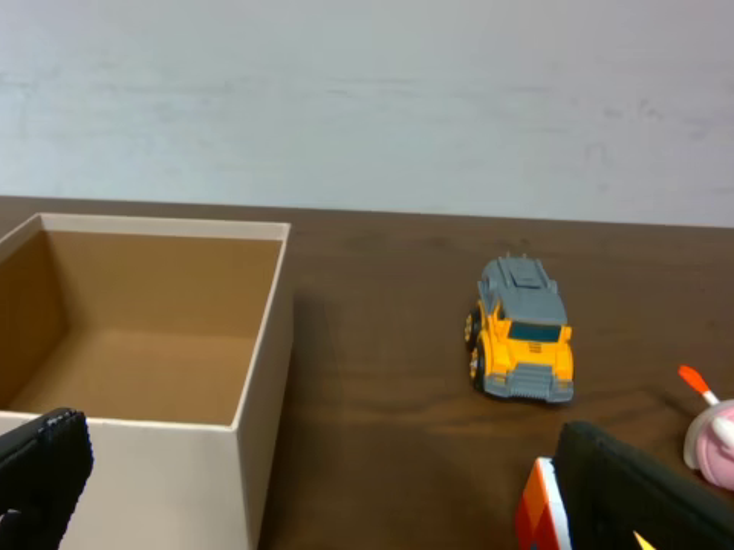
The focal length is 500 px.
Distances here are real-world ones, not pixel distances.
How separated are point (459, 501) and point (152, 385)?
0.711ft

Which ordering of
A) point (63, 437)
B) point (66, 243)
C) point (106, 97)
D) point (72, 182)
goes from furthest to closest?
point (72, 182), point (106, 97), point (66, 243), point (63, 437)

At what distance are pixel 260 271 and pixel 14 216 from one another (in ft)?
1.331

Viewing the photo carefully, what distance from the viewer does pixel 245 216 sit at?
581mm

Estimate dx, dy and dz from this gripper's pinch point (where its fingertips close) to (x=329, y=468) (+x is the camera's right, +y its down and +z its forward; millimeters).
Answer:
(-13, 80, 199)

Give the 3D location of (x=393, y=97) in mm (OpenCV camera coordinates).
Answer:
(27, -192, 538)

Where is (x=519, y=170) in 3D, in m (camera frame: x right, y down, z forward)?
(0.172, -0.120, 0.585)

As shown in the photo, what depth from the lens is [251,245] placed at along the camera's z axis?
0.345 metres

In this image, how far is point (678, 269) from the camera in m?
0.536

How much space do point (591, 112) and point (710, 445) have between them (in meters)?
0.377

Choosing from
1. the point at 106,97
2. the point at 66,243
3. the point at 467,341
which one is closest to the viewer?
the point at 66,243

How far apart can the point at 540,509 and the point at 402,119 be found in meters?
0.422

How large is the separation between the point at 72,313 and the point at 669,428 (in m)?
0.436

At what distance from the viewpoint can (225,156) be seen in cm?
56.8

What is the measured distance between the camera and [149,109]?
0.538 metres

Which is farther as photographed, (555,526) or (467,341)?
(467,341)

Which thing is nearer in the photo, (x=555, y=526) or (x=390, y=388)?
(x=555, y=526)

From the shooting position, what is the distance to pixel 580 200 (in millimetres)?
608

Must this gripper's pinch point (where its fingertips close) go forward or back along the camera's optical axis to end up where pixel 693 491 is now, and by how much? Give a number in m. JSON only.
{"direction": "back", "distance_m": 0.023}

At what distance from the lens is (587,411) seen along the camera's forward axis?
13.85 inches

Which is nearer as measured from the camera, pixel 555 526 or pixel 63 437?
pixel 63 437

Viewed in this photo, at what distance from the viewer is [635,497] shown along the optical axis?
7.7cm

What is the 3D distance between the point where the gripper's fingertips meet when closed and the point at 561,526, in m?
0.170

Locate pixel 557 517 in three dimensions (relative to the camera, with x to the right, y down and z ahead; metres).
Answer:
(0.082, 0.105, 0.223)

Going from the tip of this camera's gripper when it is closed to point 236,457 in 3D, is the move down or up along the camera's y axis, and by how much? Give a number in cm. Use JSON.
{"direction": "down", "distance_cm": 3.7}

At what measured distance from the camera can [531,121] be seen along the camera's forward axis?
1.828ft

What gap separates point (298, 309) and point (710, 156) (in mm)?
489
